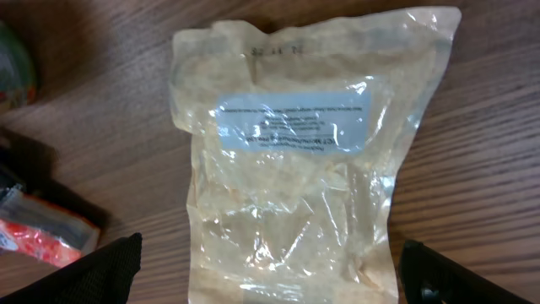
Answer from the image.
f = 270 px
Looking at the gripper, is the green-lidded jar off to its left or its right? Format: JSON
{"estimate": "left"}
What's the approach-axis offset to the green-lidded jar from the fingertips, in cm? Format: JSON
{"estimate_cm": 10.4}
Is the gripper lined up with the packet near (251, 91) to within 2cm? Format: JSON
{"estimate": false}
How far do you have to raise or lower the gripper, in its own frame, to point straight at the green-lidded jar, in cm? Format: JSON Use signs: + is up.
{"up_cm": 4.5}
